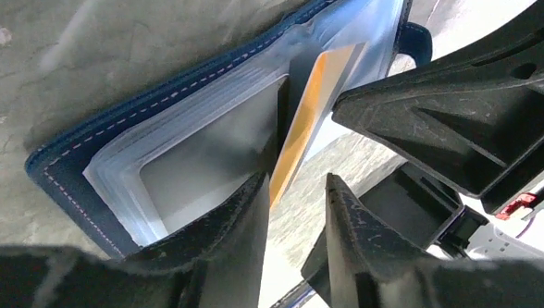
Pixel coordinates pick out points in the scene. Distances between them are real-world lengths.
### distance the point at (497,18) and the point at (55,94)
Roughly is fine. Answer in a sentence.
distance from the point at (497,18) to the point at (55,94) is roughly 13in

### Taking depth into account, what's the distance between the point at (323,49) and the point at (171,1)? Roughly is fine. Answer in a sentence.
Going straight from the point at (323,49) to the point at (171,1) covers 2in.

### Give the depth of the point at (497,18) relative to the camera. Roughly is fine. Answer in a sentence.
The point at (497,18) appears at a camera distance of 12in.

